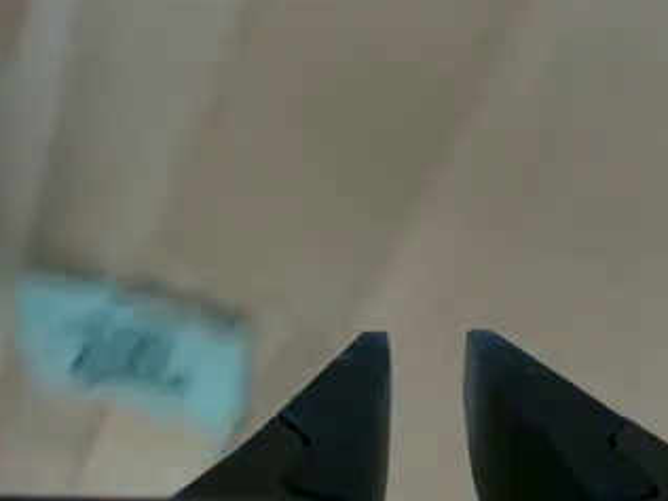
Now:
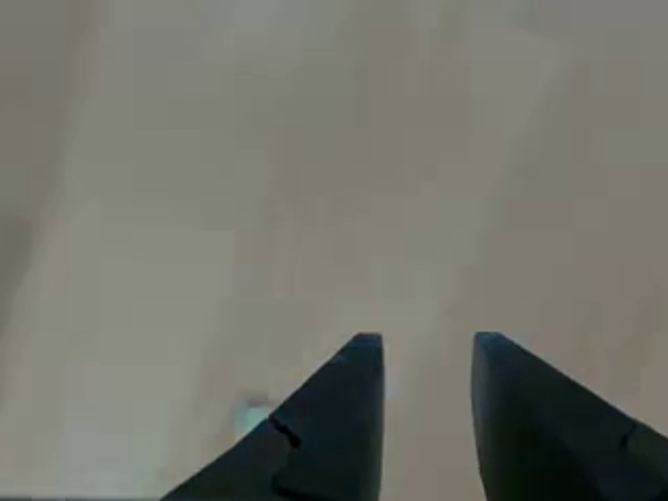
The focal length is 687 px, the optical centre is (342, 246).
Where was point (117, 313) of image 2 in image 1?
[412, 452]
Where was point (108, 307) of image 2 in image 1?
[405, 444]
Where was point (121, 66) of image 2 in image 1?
[473, 218]
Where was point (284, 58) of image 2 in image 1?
[654, 232]
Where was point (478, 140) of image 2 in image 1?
out of view
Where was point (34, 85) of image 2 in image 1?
[379, 225]
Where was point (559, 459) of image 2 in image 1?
on the gripper
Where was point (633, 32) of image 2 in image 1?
out of view
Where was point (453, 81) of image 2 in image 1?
out of view
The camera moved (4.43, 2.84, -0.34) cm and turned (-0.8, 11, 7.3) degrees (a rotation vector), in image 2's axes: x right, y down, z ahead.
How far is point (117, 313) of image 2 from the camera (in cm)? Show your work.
Match in image 1: (412, 452)
Lens distortion: small
Without the rotation = (412, 452) rotated by (0.8, -11, -7.3) degrees = (305, 439)
Parallax in x = 305 - 117 = 188 px
Pixels from centre = 305 - 342 = -37 px
Depth = (focal length * move right - pixels from centre * move ahead) / parallax = (687 * 4.43 - (-37) * (-0.34)) / 188 = (3043.41 - 12.58) / 188 = 3030.83 / 188 = 16.1 cm
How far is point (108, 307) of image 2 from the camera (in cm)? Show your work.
Match in image 1: (405, 444)
Lens distortion: small
Without the rotation = (405, 444) rotated by (0.8, -11, -7.3) degrees = (297, 432)
Parallax in x = 297 - 108 = 189 px
Pixels from centre = 297 - 342 = -45 px
Depth = (focal length * move right - pixels from centre * move ahead) / parallax = (687 * 4.43 - (-45) * (-0.34)) / 189 = (3043.41 - 15.3) / 189 = 3028.11 / 189 = 16.0 cm
